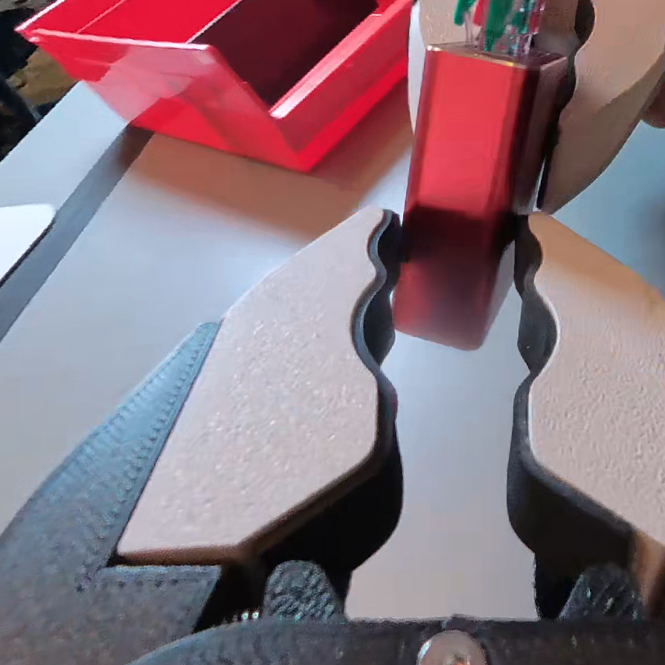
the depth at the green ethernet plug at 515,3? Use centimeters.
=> 10.6 cm
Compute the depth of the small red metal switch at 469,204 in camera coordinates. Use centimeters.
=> 11.8 cm
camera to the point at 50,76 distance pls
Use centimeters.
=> 312.5 cm
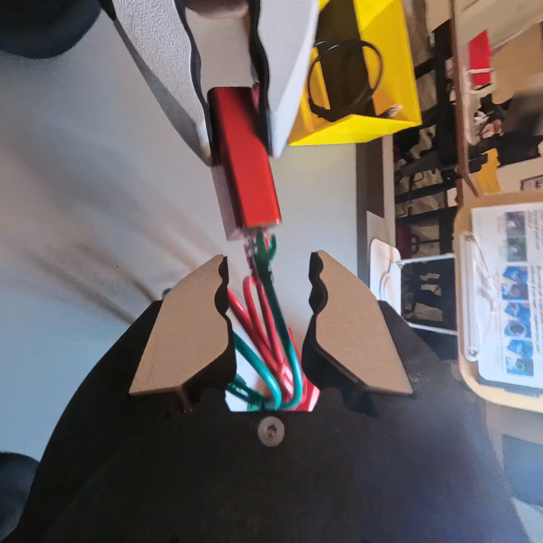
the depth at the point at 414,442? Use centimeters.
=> 5.1 cm
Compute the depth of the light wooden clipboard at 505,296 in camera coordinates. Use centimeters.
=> 36.7 cm
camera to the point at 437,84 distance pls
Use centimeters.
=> 155.5 cm
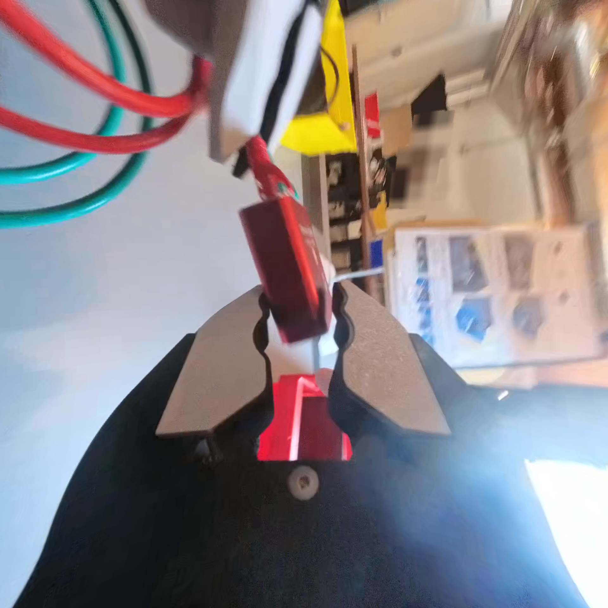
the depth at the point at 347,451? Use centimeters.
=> 37.6 cm
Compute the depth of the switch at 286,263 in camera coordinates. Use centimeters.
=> 10.6 cm
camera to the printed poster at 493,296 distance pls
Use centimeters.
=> 52.6 cm
